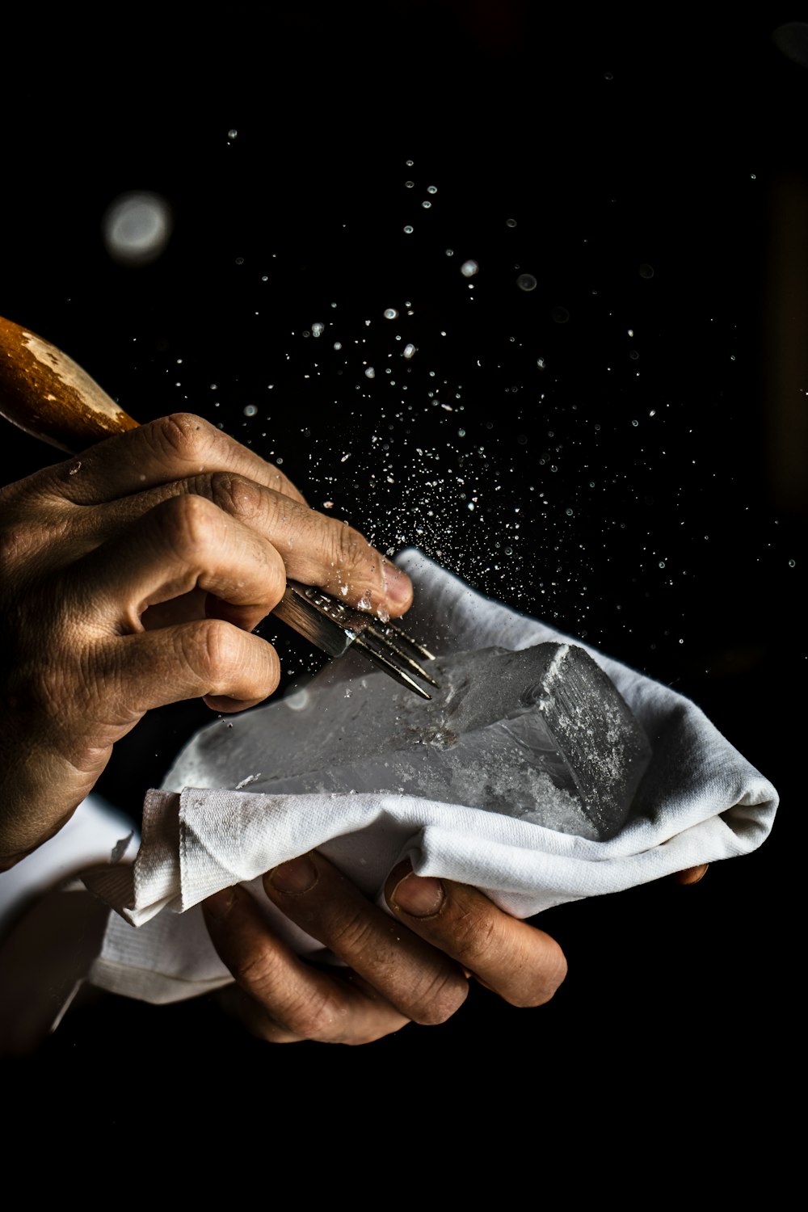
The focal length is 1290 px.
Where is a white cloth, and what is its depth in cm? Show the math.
Pixel: (425, 831)
Edges: (101, 894), (735, 754)
Span in pixels = √((735 − 101)² + (894 − 754)²) = 649 px
Real span ≈ 25.0 cm
Distance from the camera = focal length × real span ÷ span in pixels = 1290 × 25.0 ÷ 649 = 49.7 cm
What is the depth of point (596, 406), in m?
0.70
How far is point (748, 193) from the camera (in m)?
0.70
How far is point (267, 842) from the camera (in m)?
0.48
